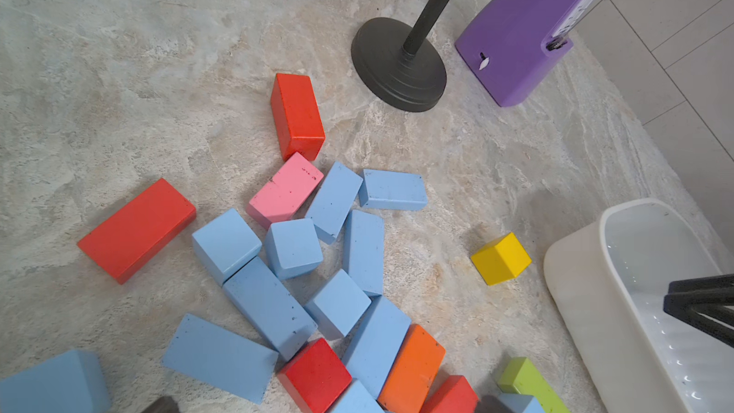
Query: Compared with the blue block at 51,396, is the blue cube at 225,239 down or up in the picture?
Result: up
Query: Which horizontal direction in the frame leads the blue block at 51,396 to the blue cube at 225,239?
Result: right
